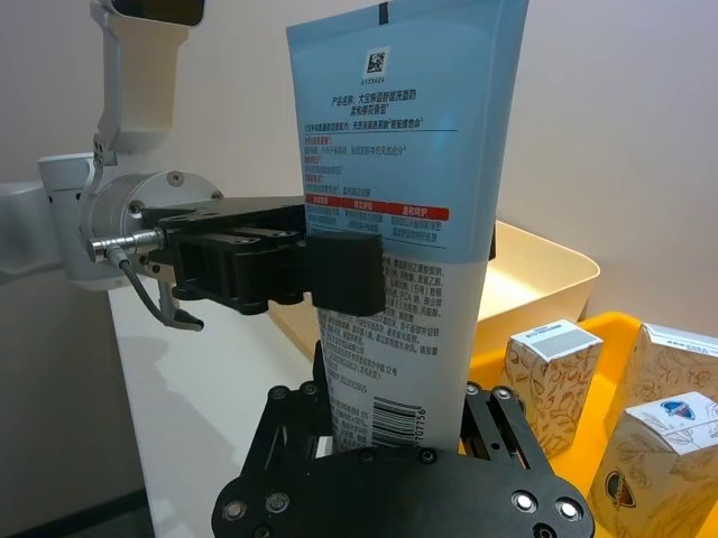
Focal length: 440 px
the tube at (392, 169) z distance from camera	10.6 cm
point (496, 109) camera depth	9.4 cm
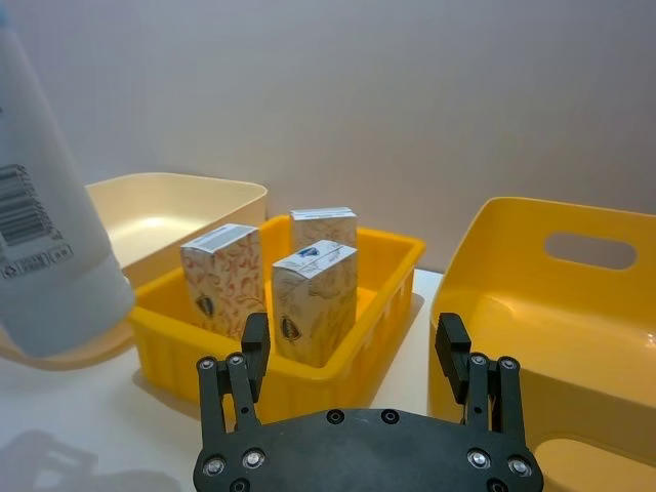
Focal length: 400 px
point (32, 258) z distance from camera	14.9 cm
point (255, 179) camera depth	58.5 cm
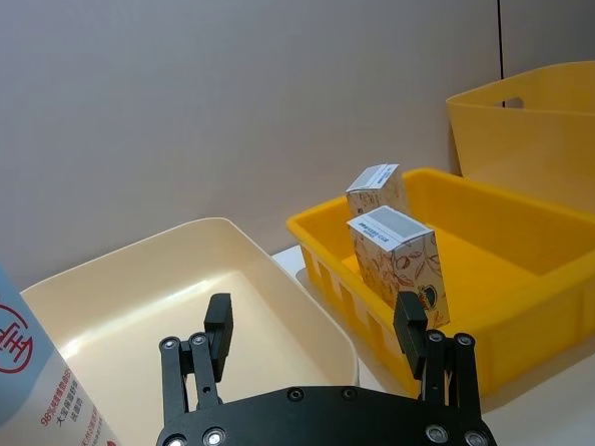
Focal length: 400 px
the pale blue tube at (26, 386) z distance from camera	19.1 cm
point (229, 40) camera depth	42.1 cm
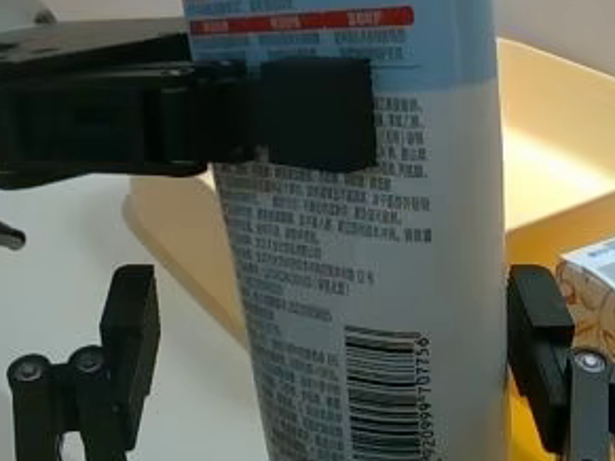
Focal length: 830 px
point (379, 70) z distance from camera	13.2 cm
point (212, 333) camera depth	44.3 cm
